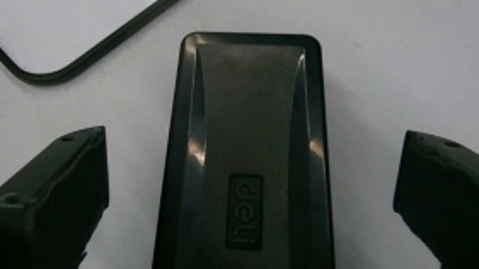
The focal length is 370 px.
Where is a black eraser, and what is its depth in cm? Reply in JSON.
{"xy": [246, 171], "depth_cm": 10.9}
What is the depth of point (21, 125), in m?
0.147
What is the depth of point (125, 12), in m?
0.164
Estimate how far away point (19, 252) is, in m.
0.063
